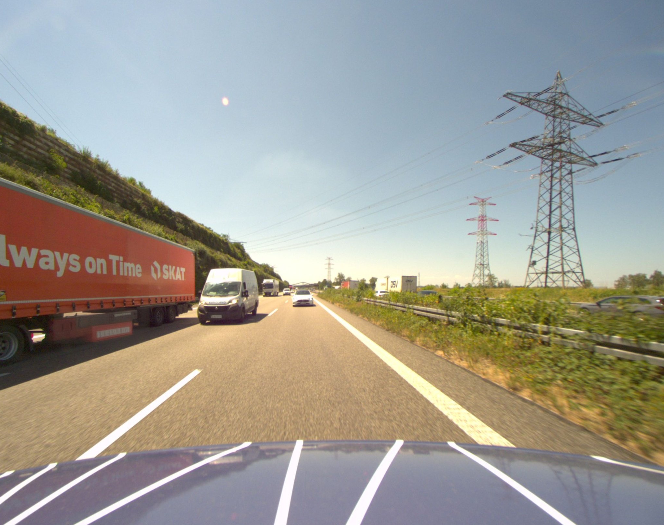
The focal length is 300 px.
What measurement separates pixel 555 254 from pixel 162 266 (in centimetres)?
6631

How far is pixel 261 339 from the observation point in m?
9.42

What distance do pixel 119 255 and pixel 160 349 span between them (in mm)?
4225

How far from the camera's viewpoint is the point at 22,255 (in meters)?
6.03

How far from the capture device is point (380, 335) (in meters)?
10.1

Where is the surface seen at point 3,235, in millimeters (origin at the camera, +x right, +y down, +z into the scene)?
(-7062, -596, 5628)

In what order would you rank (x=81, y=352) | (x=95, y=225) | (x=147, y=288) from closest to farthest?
1. (x=81, y=352)
2. (x=95, y=225)
3. (x=147, y=288)

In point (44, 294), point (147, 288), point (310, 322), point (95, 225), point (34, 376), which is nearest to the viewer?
point (34, 376)

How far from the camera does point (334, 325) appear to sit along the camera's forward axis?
1288 centimetres

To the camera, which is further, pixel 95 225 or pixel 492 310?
pixel 95 225

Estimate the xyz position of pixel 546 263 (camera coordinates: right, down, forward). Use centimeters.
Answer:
(3859, 61, 5951)

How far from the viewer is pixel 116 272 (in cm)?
943

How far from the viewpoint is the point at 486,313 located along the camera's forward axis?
767 centimetres

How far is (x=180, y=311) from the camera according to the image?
14.6 m

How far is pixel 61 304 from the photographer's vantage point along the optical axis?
272 inches

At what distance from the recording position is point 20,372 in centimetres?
538

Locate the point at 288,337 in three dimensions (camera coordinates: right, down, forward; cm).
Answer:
(-158, 257, 976)

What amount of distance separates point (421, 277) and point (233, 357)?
45.0m

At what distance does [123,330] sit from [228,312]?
456 centimetres

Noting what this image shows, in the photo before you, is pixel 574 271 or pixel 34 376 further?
pixel 574 271

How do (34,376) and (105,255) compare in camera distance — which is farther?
(105,255)

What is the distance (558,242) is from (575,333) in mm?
64035

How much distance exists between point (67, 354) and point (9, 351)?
1.55 m
